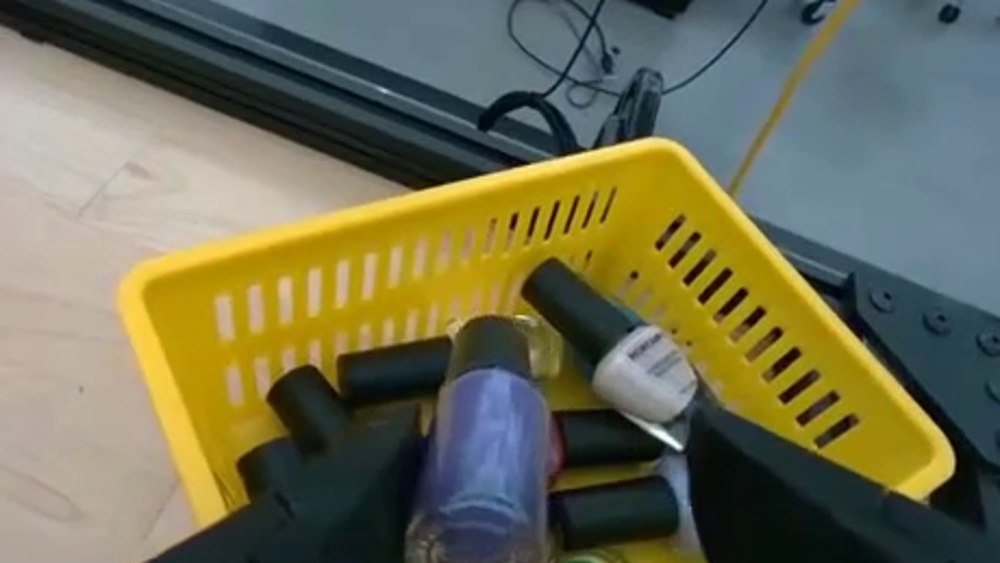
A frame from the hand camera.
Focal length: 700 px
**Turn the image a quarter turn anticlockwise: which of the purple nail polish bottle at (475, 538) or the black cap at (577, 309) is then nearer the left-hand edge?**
the black cap

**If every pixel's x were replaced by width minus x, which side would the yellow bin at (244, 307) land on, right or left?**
right

